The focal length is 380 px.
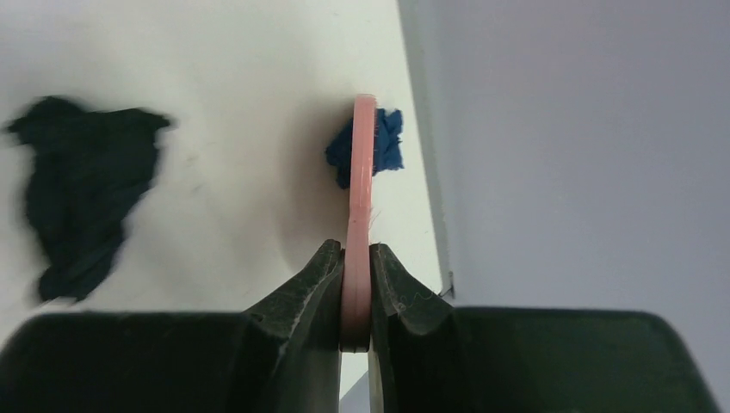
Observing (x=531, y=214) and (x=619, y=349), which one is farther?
(x=531, y=214)

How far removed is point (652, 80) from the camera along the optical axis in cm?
19.5

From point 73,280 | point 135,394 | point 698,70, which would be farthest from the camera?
point 698,70

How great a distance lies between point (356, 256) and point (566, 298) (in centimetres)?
28.5

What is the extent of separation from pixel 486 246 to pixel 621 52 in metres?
0.212

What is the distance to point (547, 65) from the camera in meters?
0.231

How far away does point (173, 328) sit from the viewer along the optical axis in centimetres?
3.2

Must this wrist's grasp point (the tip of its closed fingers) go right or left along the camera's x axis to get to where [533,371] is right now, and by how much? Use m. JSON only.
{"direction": "right", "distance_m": 0.017}

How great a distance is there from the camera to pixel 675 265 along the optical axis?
0.788ft

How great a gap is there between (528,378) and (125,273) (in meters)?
0.203

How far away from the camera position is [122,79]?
0.519 feet

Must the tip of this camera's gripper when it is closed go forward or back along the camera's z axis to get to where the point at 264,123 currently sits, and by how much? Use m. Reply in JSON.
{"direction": "forward", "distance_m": 0.061}

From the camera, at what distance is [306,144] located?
234 mm

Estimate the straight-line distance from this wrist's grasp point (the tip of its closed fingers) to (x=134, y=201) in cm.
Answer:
10.0

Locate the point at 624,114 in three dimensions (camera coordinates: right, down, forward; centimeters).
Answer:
(15.2, -5.3, 21.4)

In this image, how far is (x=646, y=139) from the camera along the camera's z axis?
21.2 cm

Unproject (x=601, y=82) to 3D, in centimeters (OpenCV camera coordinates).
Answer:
(13.8, -7.2, 21.4)

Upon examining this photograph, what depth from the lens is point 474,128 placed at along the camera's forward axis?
301mm

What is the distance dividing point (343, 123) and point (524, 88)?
124 millimetres

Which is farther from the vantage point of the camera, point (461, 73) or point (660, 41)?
point (461, 73)

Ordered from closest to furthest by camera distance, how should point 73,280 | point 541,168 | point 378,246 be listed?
point 378,246 < point 73,280 < point 541,168

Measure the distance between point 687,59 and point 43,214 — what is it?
0.298m

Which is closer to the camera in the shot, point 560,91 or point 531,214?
point 560,91

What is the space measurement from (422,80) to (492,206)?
0.420 feet

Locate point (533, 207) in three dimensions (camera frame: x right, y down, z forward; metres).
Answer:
(0.138, 0.002, 0.300)

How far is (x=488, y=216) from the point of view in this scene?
1.129ft

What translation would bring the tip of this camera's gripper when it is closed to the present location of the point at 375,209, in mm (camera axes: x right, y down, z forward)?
(14, -15, 150)
